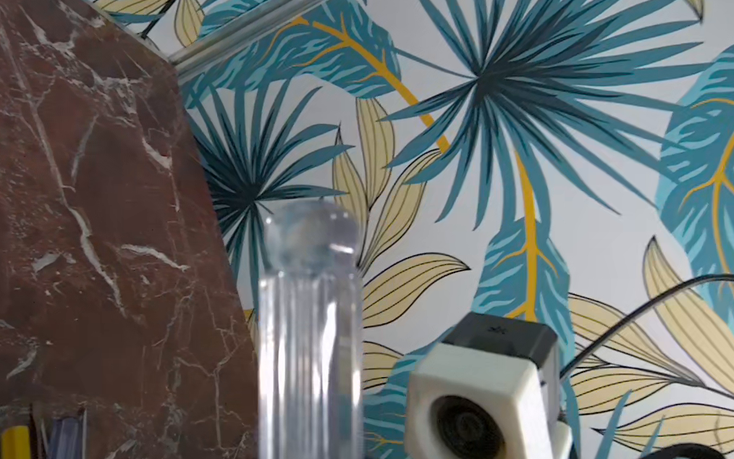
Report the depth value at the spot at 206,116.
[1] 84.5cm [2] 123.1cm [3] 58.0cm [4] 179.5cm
1
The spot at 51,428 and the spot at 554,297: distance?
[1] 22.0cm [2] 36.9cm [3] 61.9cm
3
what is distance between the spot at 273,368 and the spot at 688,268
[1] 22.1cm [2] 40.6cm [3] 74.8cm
3
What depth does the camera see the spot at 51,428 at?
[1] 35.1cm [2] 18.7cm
1
